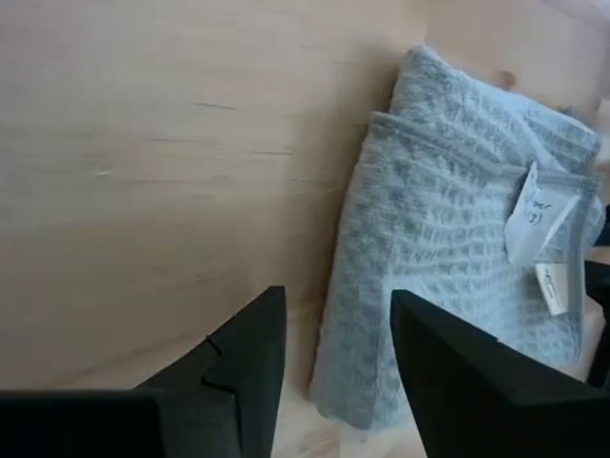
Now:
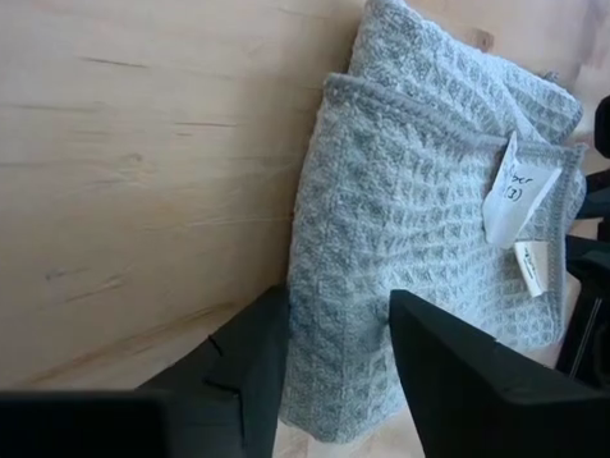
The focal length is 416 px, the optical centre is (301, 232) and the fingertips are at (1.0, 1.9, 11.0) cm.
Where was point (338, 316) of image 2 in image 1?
[374, 316]
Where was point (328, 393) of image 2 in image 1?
[364, 384]
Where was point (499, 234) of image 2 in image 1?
[520, 255]
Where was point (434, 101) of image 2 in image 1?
[461, 136]
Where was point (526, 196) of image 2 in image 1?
[545, 220]
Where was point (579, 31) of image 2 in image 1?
[601, 68]
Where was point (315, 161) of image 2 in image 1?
[359, 184]
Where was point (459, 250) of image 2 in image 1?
[482, 266]
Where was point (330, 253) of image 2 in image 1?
[369, 262]
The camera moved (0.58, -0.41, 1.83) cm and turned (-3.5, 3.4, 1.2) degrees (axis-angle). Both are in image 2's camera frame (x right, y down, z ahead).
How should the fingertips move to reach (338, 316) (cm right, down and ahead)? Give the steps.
In image 1: (374, 316)
Lens distortion: small
Corrected for the turn = (374, 316) rotated by (3.5, -3.4, -1.2) degrees = (350, 288)
Parallax in y = 288 - 316 = -28 px
Pixels from centre = 288 - 232 = 56 px
Depth = (focal length * move down - pixels from centre * move ahead) / parallax = (416 * (-0.41) - 56 * 1.83) / (-28) = (-170.56 - 102.48) / (-28) = -273.04 / (-28) = 9.8 cm
Right of the camera = (x - centre x) * depth / focal length = (338 - 301) * 9.8 / 416 = 0.9 cm
Down from the camera = (y - centre y) * depth / focal length = (316 - 232) * 9.8 / 416 = 2.0 cm
From the fingertips = (right, down, depth) - fingertips = (0.9, 2.0, 9.8) - (1.0, 1.9, 11.0) = (-0.1, 0.1, -1.2) cm
Between the fingers? yes
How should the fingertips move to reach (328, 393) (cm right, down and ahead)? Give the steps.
In image 1: (364, 384)
Lens distortion: small
Corrected for the turn = (364, 384) rotated by (3.5, -3.4, -1.2) degrees = (341, 354)
Parallax in y = 354 - 393 = -39 px
Pixels from centre = 354 - 232 = 122 px
Depth = (focal length * move down - pixels from centre * move ahead) / parallax = (416 * (-0.41) - 122 * 1.83) / (-39) = (-170.56 - 223.26) / (-39) = -393.82 / (-39) = 10.1 cm
Right of the camera = (x - centre x) * depth / focal length = (328 - 301) * 10.1 / 416 = 0.7 cm
Down from the camera = (y - centre y) * depth / focal length = (393 - 232) * 10.1 / 416 = 3.9 cm
From the fingertips = (right, down, depth) - fingertips = (0.7, 3.9, 10.1) - (1.0, 1.9, 11.0) = (-0.3, 2.0, -0.9) cm
Between the fingers? maybe
